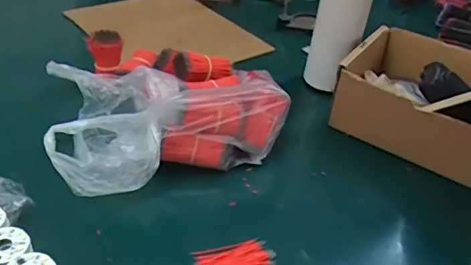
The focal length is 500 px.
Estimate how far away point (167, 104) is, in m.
0.52
